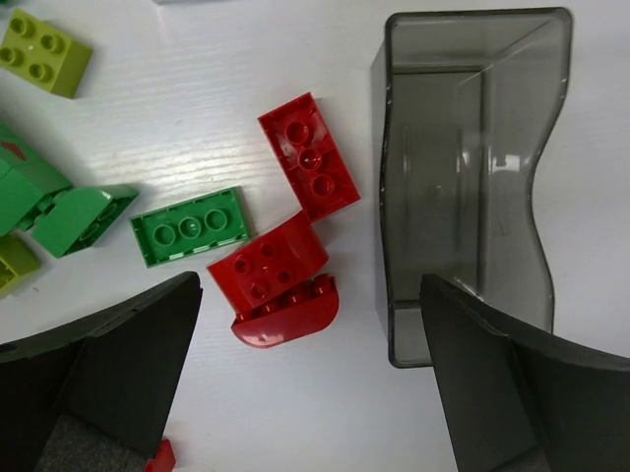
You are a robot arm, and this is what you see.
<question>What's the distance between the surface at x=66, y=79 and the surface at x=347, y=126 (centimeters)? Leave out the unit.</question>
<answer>16</answer>
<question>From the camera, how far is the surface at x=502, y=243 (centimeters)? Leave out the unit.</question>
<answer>24</answer>
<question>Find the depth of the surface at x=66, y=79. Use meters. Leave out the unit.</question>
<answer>0.21</answer>
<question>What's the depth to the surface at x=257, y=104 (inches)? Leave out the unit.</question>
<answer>9</answer>
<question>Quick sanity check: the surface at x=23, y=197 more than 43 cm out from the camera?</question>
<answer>no</answer>
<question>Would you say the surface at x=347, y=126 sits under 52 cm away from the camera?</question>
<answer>yes</answer>
